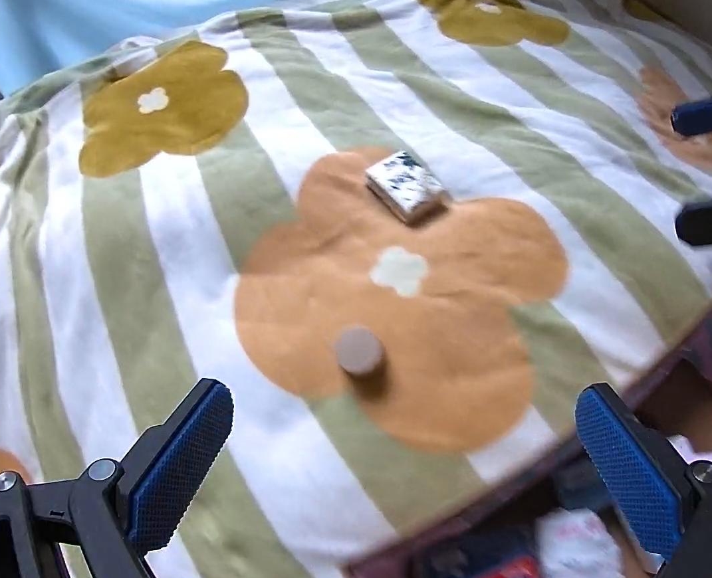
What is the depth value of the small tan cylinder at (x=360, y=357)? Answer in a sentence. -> The z-distance from the camera to the small tan cylinder at (x=360, y=357) is 293 mm.
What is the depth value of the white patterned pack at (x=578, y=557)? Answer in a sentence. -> The z-distance from the camera to the white patterned pack at (x=578, y=557) is 184 mm.
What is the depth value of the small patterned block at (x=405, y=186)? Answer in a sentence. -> The z-distance from the camera to the small patterned block at (x=405, y=186) is 376 mm.
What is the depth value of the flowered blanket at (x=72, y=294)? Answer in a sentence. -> The z-distance from the camera to the flowered blanket at (x=72, y=294) is 337 mm.
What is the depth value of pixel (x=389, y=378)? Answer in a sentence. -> The z-distance from the camera to pixel (x=389, y=378) is 299 mm.
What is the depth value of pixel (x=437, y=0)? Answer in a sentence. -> The z-distance from the camera to pixel (x=437, y=0) is 580 mm.
